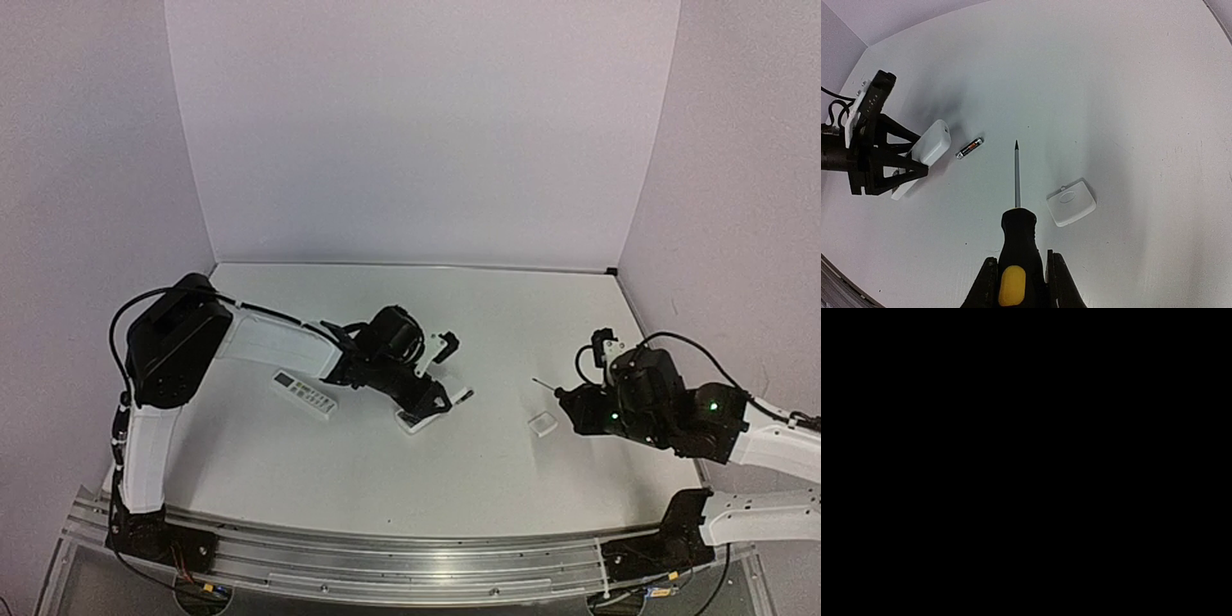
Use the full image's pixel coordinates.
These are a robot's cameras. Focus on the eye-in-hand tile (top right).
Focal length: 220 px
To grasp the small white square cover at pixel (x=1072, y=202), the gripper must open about 4.9cm.
